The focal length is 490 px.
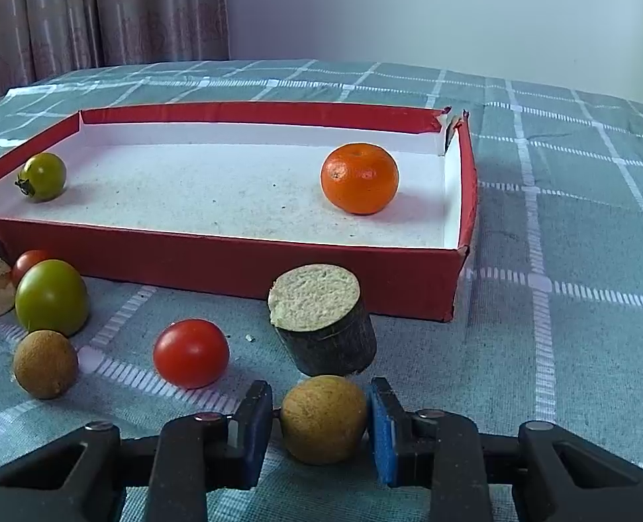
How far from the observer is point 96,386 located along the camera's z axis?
0.570 feet

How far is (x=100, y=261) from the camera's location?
0.758 feet

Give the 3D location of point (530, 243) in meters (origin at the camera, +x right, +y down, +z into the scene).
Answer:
(0.116, -0.010, 0.258)

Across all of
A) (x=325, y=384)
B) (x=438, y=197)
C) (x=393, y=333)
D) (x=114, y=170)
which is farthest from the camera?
(x=114, y=170)

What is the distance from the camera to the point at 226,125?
0.379 meters

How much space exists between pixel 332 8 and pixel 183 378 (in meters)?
1.231

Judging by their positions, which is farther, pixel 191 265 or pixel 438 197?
pixel 438 197

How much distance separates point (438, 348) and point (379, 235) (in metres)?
0.087

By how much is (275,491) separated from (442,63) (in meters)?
1.154

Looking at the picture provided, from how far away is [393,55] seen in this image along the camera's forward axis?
1.160 metres

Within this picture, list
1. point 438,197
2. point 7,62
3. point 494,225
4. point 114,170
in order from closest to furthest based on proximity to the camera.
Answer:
1. point 494,225
2. point 438,197
3. point 114,170
4. point 7,62

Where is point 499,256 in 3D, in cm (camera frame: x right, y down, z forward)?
(9.3, -0.3, 24.7)

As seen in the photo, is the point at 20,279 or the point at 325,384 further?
the point at 20,279

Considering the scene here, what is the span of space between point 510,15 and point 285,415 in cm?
110.4

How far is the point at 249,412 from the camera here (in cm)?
10.9

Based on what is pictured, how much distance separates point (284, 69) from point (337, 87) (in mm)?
122

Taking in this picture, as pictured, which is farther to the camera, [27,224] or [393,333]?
[27,224]

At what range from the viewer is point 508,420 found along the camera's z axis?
0.524 ft

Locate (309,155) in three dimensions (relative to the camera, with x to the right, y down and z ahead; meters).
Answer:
(-0.009, -0.076, 0.354)

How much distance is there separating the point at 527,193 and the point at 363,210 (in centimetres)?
12.0

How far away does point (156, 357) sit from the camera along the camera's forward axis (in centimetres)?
17.3

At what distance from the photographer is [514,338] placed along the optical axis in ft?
0.642

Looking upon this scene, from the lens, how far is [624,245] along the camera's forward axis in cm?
25.6
